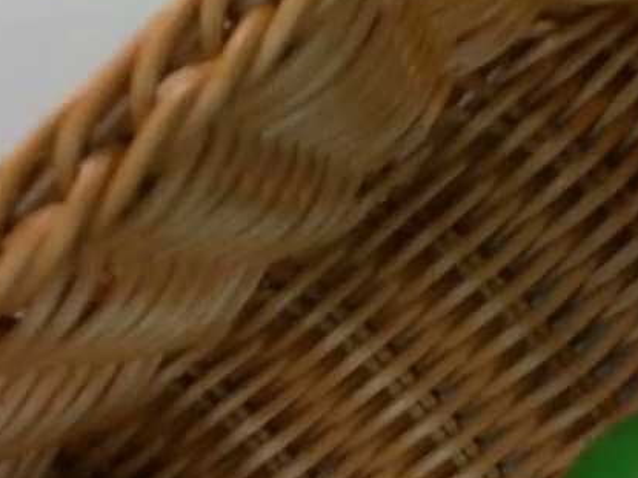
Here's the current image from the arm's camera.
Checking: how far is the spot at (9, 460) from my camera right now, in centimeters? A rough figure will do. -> I'd say 15 cm.
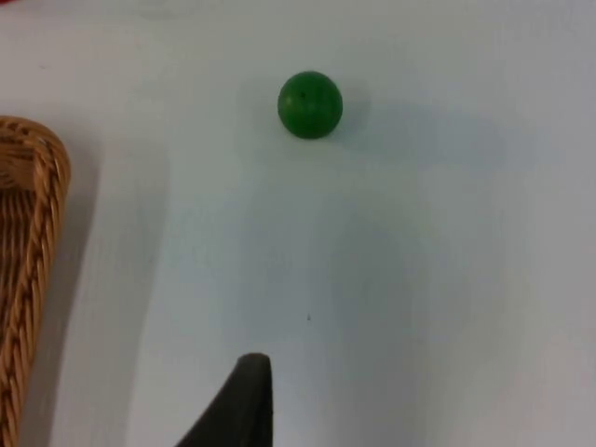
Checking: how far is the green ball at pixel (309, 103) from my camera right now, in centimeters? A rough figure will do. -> I'd say 37 cm.
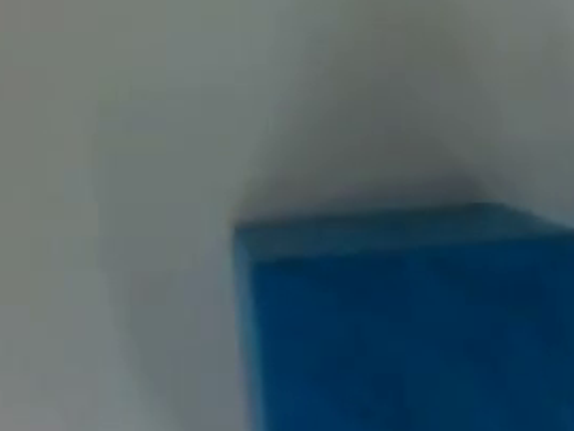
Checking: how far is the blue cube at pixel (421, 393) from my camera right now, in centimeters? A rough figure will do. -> I'd say 19 cm.
